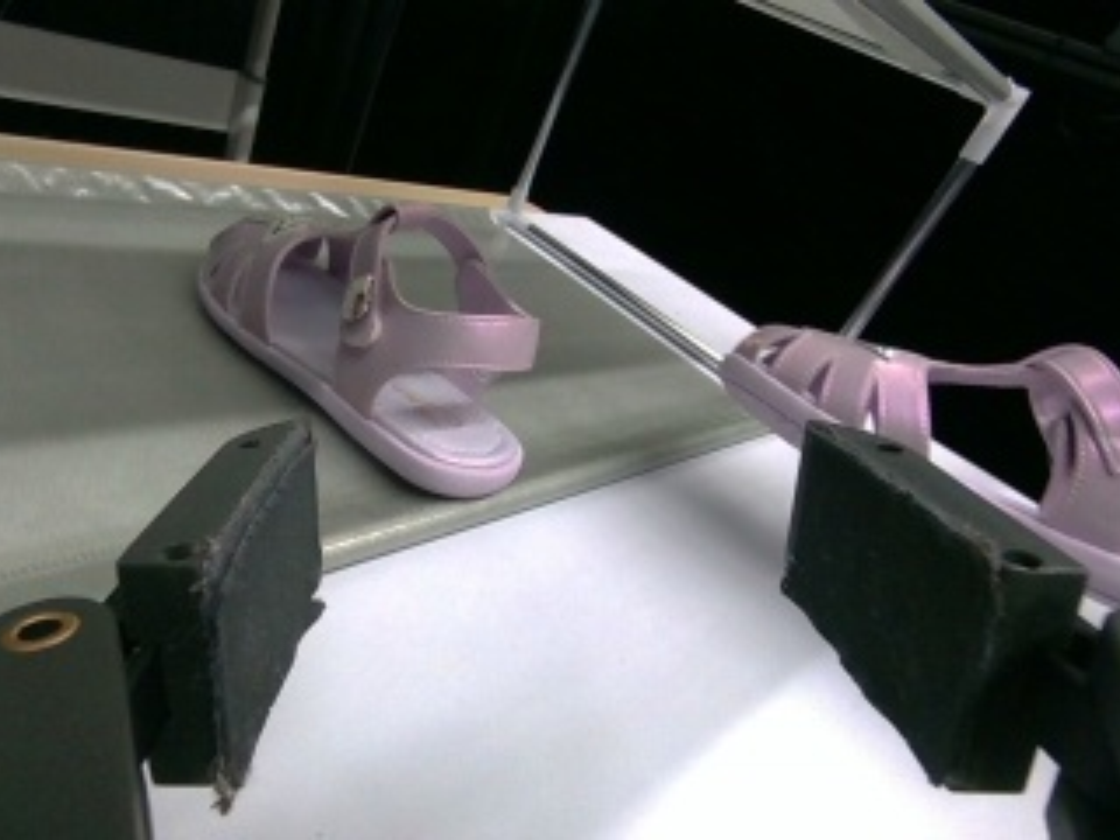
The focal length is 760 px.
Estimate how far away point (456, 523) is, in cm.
25.6
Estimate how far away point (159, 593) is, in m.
0.068
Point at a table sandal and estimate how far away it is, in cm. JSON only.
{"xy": [393, 362], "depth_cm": 24.4}
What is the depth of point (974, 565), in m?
0.071
